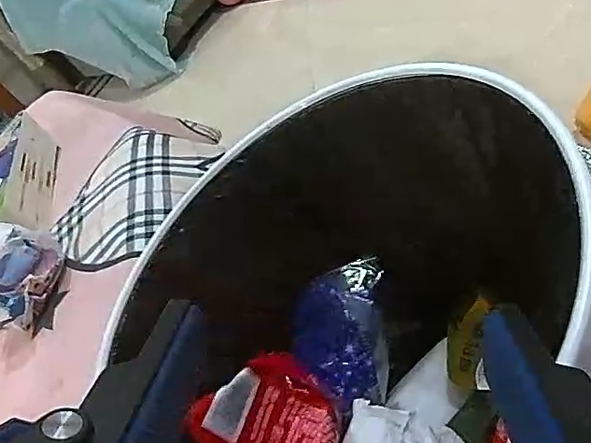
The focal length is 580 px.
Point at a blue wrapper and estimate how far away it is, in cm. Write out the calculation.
Position in the image: (336, 316)
Endpoints: (293, 342), (385, 335)
Size in the image = √((385 - 293)² + (342 - 335)²) = 92 px
Real size ≈ 4.5 cm
Depth = focal length × real size / size in the image = 580 × 4.5 / 92 = 28.4 cm
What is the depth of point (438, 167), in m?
0.251
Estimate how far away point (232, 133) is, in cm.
144.6
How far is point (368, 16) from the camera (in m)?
1.417
